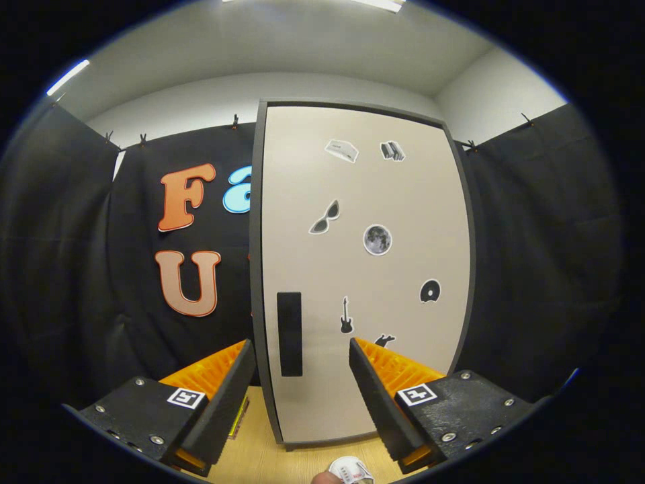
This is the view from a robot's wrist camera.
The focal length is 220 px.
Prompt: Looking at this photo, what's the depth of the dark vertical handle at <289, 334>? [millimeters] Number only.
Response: 298

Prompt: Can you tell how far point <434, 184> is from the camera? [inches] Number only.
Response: 14

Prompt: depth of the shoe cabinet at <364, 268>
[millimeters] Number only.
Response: 327

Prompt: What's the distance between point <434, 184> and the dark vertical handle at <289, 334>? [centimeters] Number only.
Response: 38

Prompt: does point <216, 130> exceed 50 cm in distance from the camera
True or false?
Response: true

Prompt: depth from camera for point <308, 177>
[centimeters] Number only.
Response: 32

